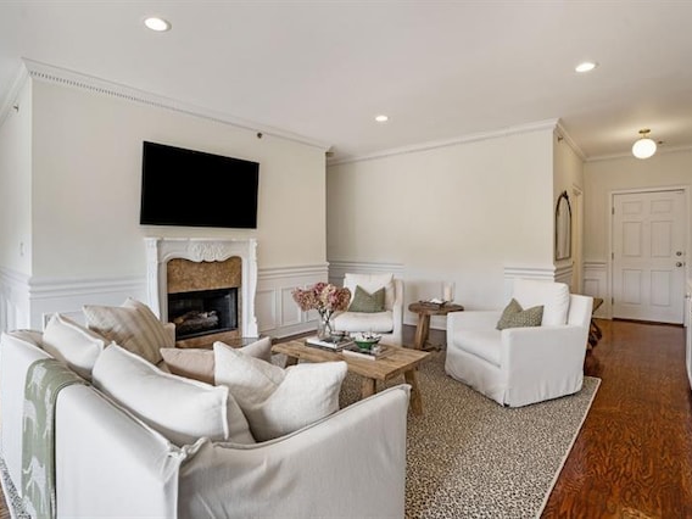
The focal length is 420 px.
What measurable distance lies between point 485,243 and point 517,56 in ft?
8.36

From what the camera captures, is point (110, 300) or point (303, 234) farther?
point (303, 234)

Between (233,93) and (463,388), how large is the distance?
3.21m

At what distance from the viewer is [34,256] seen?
3226 mm

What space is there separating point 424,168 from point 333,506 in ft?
16.4

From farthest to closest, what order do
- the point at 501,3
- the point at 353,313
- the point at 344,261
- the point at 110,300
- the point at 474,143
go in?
the point at 344,261
the point at 474,143
the point at 353,313
the point at 110,300
the point at 501,3

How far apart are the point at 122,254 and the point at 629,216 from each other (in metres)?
6.69

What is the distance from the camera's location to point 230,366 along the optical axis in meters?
1.39

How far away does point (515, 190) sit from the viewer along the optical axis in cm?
483

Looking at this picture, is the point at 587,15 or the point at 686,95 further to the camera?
the point at 686,95

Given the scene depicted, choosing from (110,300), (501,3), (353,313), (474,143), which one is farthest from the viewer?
(474,143)

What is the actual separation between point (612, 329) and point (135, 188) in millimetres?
5985

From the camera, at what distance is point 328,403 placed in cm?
130

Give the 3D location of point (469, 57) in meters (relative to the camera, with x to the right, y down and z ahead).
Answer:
(0.89, -1.45, 3.00)

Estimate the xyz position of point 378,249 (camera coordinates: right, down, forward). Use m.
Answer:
(0.48, -0.15, 6.20)

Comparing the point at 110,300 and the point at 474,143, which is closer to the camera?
the point at 110,300

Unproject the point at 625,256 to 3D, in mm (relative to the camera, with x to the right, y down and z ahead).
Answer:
(4182, -45, 6221)

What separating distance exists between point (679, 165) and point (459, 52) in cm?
482

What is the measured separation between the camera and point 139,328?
2.45 meters

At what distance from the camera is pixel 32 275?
3.21m

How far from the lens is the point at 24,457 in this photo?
1.69m

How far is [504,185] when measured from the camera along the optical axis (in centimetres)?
492

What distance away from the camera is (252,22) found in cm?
255
